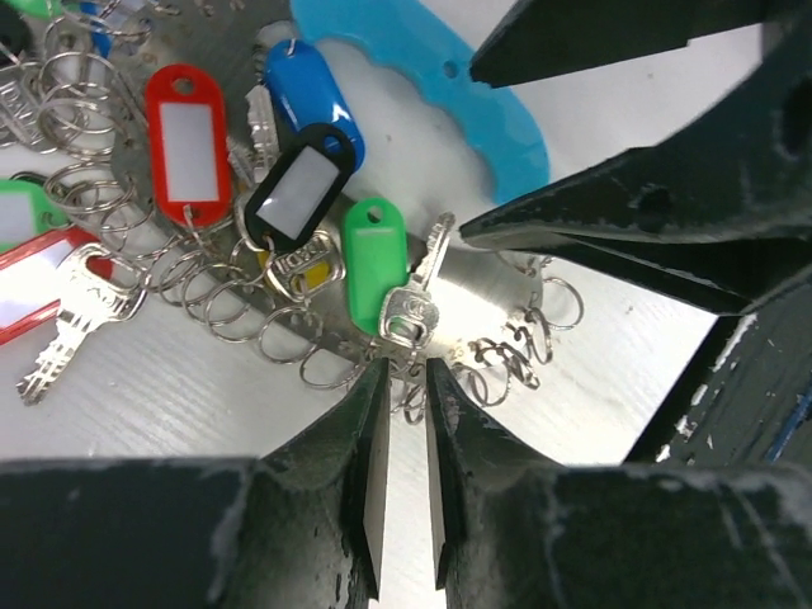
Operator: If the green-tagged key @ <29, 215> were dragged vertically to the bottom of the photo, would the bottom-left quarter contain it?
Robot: yes
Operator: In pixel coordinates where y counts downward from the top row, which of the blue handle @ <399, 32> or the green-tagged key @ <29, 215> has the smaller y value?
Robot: the blue handle
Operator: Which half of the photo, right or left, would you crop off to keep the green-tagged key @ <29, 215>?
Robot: right
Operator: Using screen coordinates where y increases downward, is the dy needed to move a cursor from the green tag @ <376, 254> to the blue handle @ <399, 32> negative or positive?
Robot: negative
